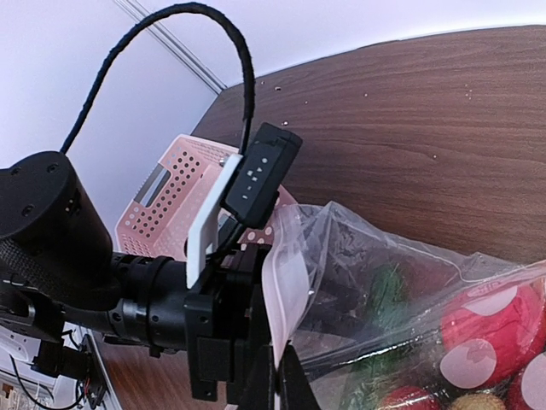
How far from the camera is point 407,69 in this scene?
0.34 metres

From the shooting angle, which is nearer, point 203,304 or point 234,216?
point 203,304

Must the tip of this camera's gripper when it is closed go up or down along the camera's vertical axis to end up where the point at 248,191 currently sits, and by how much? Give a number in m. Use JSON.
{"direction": "up", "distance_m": 0.060}

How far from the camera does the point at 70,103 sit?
54.0 centimetres

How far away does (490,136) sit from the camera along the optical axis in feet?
0.71

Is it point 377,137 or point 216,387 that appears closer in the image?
point 216,387

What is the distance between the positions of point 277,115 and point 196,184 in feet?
0.62

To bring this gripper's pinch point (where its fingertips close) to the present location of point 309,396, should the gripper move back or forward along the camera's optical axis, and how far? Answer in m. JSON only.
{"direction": "back", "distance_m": 0.032}

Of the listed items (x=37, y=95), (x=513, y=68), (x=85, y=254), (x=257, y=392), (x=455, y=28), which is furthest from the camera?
(x=37, y=95)

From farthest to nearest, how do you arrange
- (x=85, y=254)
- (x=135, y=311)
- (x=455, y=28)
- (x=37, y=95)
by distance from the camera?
(x=37, y=95) > (x=455, y=28) > (x=135, y=311) > (x=85, y=254)

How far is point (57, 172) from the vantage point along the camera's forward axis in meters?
0.11

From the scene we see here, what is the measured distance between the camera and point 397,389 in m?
0.15

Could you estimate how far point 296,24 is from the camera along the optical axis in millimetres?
481

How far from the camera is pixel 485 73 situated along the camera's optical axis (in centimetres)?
25.0

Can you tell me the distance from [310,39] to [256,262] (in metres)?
0.49

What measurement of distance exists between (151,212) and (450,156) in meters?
0.47

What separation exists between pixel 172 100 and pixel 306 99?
1.474ft

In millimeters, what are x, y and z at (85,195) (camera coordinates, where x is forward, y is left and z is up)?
(119, 93, 4)

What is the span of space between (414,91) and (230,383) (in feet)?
1.14

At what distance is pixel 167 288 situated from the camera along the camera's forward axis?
14.6cm

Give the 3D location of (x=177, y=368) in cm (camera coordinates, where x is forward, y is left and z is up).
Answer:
(30.4, 12.3, -20.5)

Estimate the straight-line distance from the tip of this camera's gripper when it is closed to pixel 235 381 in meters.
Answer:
0.05

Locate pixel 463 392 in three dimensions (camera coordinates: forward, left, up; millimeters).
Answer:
(121, -111, -112)

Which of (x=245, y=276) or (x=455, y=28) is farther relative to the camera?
(x=455, y=28)

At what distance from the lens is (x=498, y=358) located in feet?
0.38

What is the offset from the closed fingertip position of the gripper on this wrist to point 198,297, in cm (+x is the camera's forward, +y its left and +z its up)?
(2.8, 3.6, 1.3)

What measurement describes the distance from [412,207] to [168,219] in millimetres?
417
